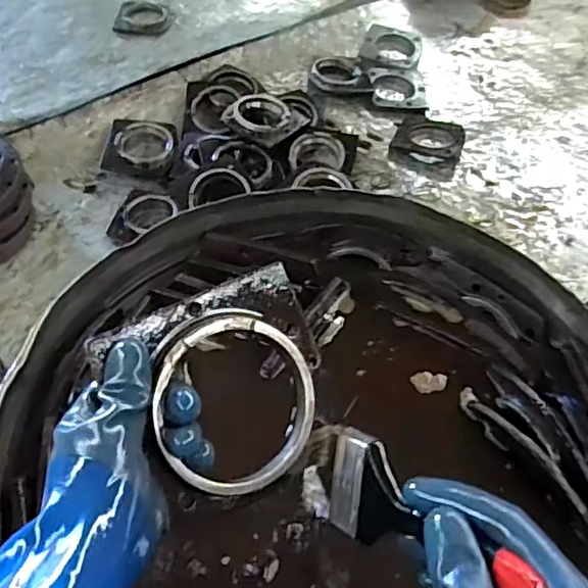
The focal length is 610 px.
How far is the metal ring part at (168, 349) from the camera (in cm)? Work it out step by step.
Edge pixels: (90, 371), (294, 286)
Real size ≈ 15.3 cm
Size in the image = √((294 - 90)² + (371 - 286)²) = 221 px
Distance from the camera = focal length × real size / size in the image = 610 × 15.3 / 221 = 42.2 cm
